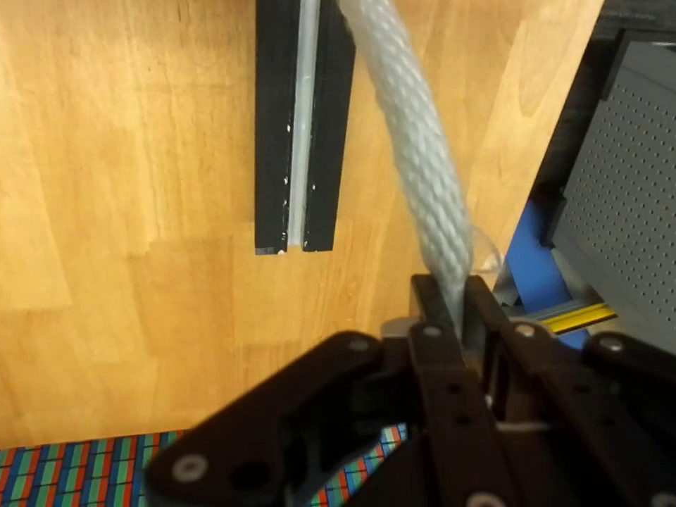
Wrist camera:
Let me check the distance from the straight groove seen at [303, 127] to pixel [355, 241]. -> 17.1 centimeters
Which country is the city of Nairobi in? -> Kenya
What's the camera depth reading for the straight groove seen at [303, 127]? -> 38.8 centimeters
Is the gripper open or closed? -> The gripper is closed on the white rope.
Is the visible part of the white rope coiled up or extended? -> The visible part of the rope is extended, not coiled.
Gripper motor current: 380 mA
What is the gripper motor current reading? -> 380 mA
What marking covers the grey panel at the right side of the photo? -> Rows of small dots
